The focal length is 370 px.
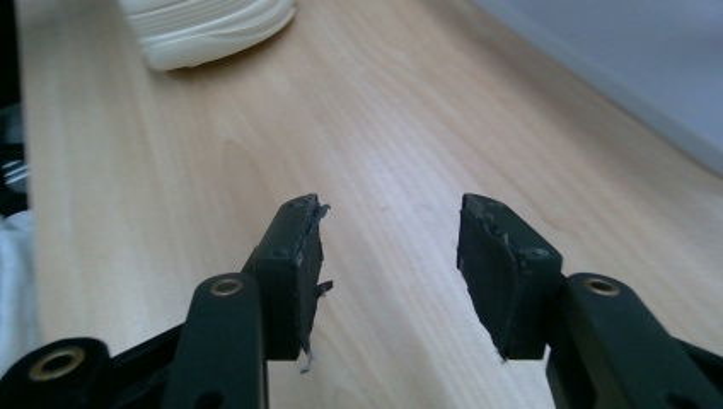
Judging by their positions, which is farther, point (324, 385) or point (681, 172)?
point (681, 172)

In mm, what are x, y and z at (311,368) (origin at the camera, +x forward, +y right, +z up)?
(166, -22, -74)

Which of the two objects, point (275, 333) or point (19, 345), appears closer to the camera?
point (275, 333)

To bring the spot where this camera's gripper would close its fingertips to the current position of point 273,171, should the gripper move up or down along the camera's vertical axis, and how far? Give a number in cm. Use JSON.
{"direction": "up", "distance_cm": 2.6}

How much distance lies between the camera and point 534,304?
0.07 m

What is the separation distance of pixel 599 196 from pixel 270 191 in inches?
6.89

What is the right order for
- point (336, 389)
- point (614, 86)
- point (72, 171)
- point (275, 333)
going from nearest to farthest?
1. point (275, 333)
2. point (336, 389)
3. point (614, 86)
4. point (72, 171)

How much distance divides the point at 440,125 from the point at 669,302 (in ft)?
0.46

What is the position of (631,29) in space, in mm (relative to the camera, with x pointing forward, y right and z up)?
(226, 167, 107)

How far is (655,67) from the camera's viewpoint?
0.690 ft

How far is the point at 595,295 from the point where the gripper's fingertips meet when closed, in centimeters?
5.8

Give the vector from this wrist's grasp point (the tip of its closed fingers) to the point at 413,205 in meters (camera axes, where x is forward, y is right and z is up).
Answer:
(0.085, 0.019, 0.006)

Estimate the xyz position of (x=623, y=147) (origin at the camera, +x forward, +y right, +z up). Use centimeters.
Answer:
(19.9, 14.2, 3.1)

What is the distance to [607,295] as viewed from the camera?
66mm

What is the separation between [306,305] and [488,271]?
42 millimetres

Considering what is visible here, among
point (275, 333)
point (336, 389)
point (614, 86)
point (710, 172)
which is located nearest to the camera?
point (275, 333)

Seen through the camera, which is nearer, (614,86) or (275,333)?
(275,333)

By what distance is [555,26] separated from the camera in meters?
0.23

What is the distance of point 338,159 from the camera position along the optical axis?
0.713 ft

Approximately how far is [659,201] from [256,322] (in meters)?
0.21

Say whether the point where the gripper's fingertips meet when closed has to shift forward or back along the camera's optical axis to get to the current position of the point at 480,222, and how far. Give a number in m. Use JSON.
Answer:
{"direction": "back", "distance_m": 0.022}

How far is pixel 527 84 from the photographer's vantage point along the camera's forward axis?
22.7 centimetres

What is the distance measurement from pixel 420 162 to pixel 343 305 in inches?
3.52

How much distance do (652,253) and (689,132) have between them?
69 mm

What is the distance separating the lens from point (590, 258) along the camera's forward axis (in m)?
0.17

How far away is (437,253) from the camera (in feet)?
0.60

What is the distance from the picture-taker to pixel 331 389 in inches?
6.34
